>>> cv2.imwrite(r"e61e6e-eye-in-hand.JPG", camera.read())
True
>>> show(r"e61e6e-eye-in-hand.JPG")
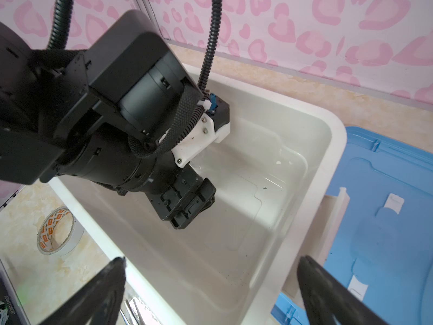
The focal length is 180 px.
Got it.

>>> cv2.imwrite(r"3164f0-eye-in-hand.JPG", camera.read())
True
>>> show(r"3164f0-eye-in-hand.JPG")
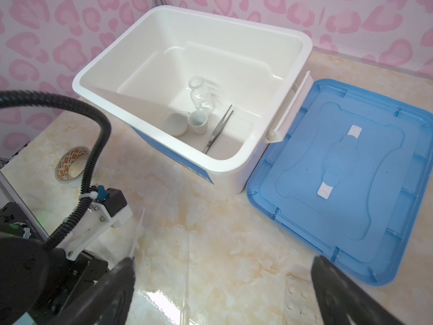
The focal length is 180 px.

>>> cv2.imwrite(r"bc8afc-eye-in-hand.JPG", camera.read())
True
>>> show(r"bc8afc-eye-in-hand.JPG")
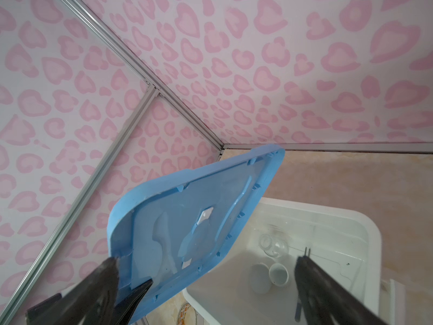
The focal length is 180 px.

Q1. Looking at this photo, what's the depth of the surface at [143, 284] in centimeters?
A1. 25.0

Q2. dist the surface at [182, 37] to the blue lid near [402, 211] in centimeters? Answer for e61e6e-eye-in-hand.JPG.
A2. 70.5

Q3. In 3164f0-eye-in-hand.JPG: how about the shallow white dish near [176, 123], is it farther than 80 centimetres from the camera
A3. nope

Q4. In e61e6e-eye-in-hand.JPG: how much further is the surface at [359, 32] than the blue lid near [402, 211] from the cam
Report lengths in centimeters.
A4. 7.2

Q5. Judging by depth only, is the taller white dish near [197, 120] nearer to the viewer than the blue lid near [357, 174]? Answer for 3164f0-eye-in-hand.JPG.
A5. nope

